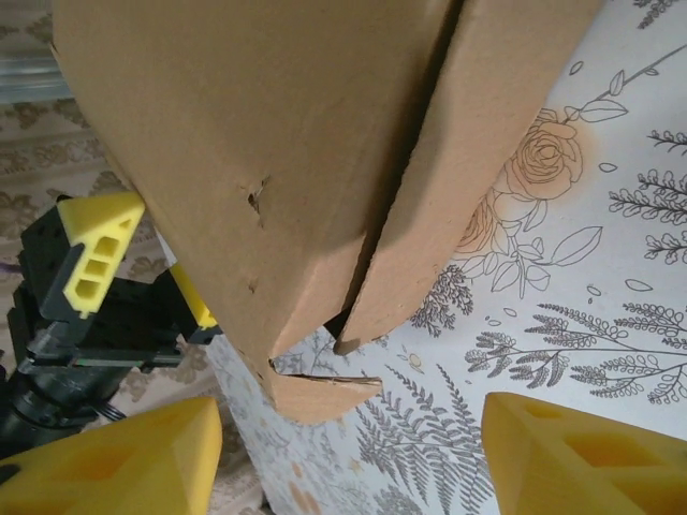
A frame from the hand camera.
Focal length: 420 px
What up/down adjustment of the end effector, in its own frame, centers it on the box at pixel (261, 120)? up: 0.056 metres
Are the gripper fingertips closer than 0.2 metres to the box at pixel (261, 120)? yes
